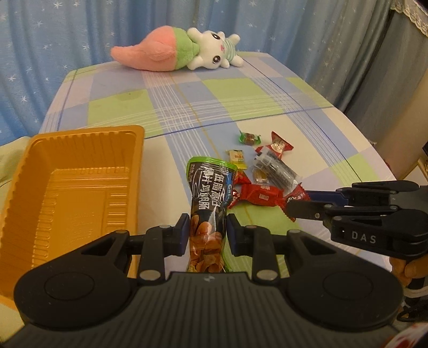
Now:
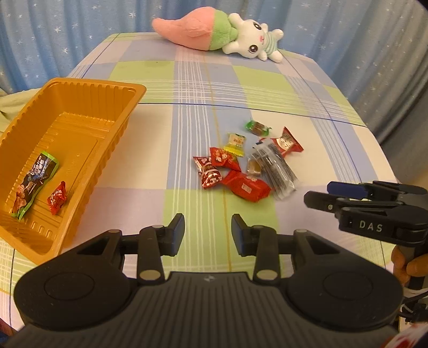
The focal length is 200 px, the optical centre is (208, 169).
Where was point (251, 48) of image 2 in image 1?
[215, 59]
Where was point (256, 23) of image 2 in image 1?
[214, 34]
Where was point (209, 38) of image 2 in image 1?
[175, 58]
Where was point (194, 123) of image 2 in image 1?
[193, 149]
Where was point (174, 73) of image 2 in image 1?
[152, 102]
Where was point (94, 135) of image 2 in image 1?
[99, 186]
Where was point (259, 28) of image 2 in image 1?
[218, 38]
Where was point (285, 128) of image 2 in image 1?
[272, 132]
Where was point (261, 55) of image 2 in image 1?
[224, 63]
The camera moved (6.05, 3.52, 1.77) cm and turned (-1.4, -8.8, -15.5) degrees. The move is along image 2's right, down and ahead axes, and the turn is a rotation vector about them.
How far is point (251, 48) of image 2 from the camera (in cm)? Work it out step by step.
Same point in image 1: (215, 59)
Lens distortion: too large to triangulate
Depth by eye ≈ 47.0 cm
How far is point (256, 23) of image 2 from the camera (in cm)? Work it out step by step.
Same point in image 1: (214, 34)
Lens distortion: too large to triangulate
Depth by eye ≈ 44.0 cm
